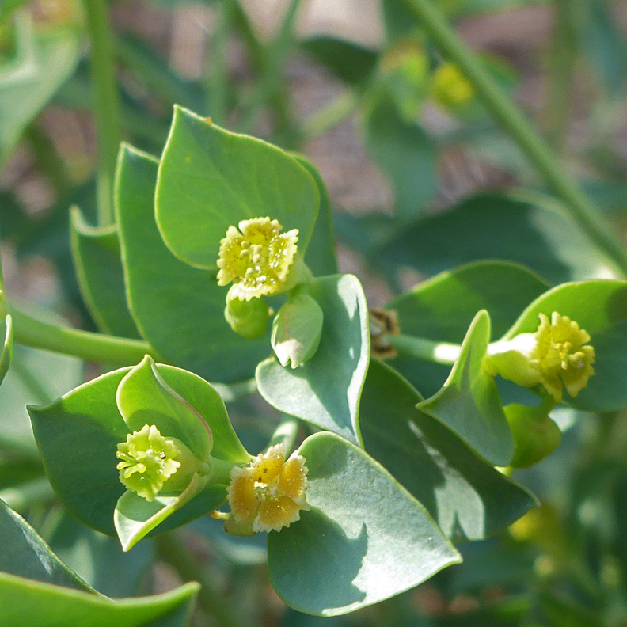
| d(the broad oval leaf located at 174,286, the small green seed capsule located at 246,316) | 7 millimeters |
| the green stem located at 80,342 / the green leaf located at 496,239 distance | 43 millimeters |
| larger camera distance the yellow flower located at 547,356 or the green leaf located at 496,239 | the green leaf |
